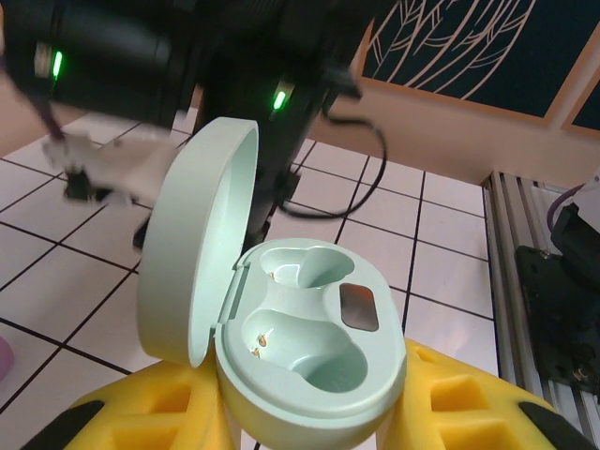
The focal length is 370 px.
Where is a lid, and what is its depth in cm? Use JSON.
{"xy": [199, 220], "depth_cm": 6.4}
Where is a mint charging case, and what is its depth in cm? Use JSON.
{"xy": [298, 314], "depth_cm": 8.3}
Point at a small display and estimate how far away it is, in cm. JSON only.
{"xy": [357, 300], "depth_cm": 8.9}
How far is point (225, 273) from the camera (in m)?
0.10
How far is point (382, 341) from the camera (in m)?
0.08
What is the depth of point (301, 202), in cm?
54.1
